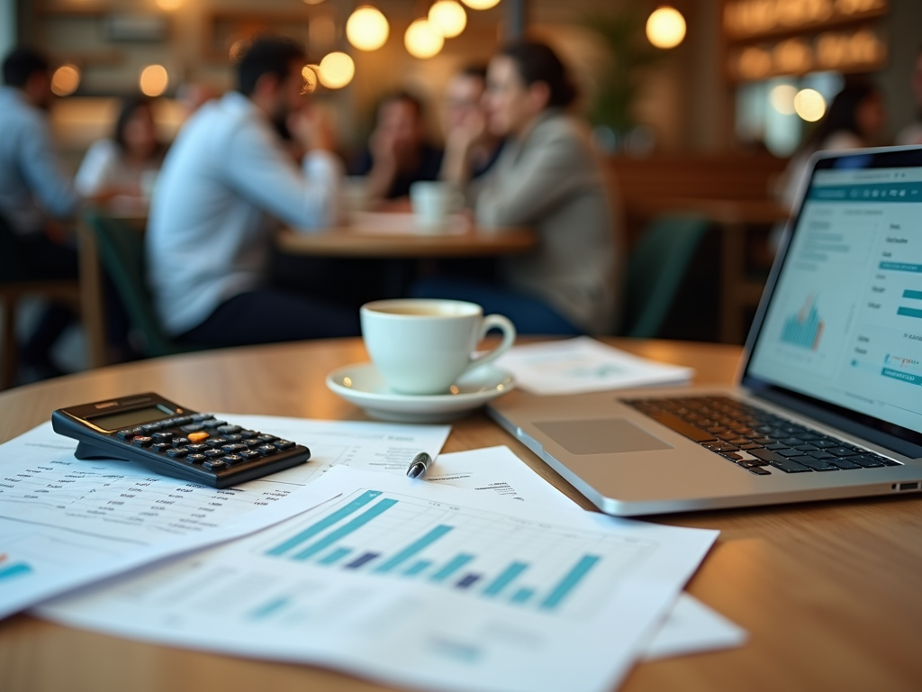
**What's the physical length of the calculator? Use mm. Answer in a sentence.**
The estimated length of the calculator is 167 mm.

**How far away does the white saucer sit from the point where this was shot? Use mm. Answer in a sentence.**
The camera depth at the white saucer is 960 mm.

**Need to know the nearer one: the printed document @ [584, 368] or the laptop keyboard. Answer in a sentence.**
Of the laptop keyboard and the printed document @ [584, 368], the one nearer the lens is the laptop keyboard.

